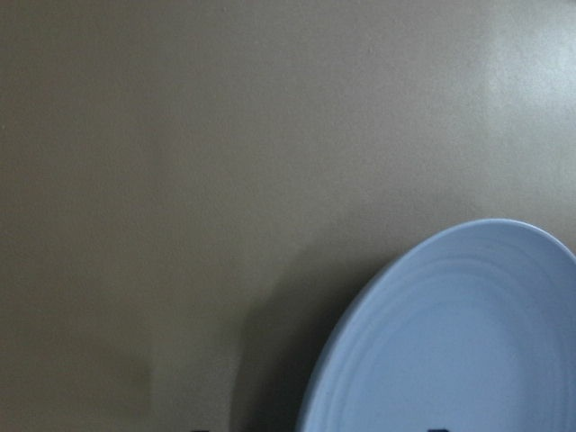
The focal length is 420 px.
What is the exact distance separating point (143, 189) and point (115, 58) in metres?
0.051

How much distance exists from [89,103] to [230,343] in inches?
4.36

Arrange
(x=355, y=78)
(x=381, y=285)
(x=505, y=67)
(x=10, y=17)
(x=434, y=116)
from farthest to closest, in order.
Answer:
(x=505, y=67), (x=434, y=116), (x=355, y=78), (x=381, y=285), (x=10, y=17)

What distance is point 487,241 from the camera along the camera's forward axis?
0.217 metres

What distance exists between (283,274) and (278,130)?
6.5cm

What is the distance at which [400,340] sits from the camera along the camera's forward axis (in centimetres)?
20.9

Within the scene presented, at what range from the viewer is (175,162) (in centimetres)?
17.0

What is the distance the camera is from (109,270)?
0.521 ft

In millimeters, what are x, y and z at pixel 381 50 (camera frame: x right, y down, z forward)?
(48, -86, 215)

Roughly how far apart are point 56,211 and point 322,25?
0.143m

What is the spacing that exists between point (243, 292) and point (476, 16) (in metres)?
0.211

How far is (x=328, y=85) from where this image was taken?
0.201 m

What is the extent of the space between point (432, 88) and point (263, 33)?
101 millimetres

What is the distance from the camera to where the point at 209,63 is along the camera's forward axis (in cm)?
17.6

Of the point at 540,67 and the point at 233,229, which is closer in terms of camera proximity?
the point at 233,229

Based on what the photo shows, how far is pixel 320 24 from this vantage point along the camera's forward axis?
0.200 metres

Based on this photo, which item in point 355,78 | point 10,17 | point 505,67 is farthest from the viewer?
point 505,67

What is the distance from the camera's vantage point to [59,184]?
152mm

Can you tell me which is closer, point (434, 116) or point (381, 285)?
point (381, 285)

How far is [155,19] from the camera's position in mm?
167

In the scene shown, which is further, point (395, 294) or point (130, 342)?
point (395, 294)

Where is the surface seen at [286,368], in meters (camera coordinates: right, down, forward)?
(-0.001, 0.068, 0.190)

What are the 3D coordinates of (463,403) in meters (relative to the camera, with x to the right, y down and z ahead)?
(0.096, 0.102, 0.230)
